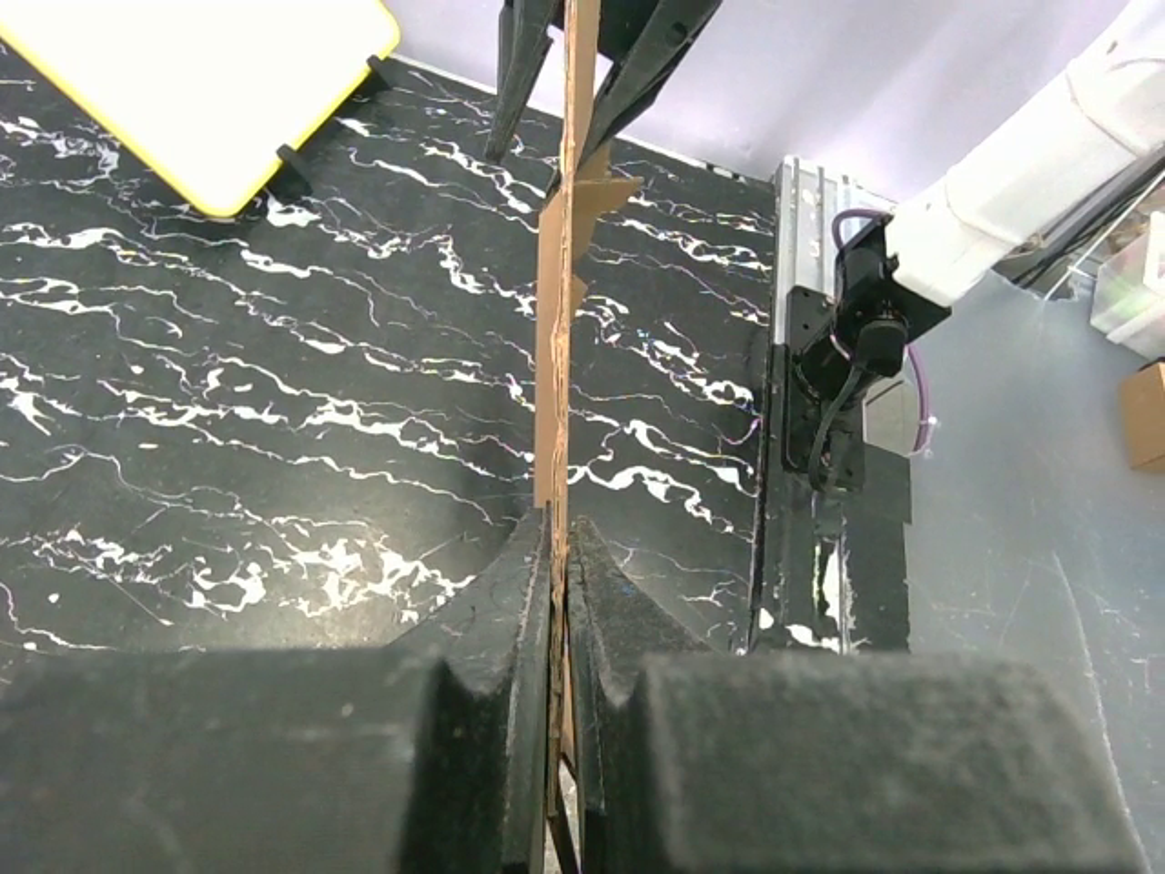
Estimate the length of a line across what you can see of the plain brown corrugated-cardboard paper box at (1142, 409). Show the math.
Physical span ~ 9.7 cm
Edge pixels: (1142, 370), (1142, 468)
Span in the image = 468 - 370 = 98 px
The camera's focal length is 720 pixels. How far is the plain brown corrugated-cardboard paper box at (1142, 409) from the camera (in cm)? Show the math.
Depth = focal length * physical span / span in the image = 720 * 9.7 / 98 = 71.3 cm
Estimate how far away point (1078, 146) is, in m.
0.39
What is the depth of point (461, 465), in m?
0.49
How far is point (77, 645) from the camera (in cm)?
38.4
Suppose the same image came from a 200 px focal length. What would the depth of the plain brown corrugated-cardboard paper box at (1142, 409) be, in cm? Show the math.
Depth = focal length * physical span / span in the image = 200 * 9.7 / 98 = 19.8 cm
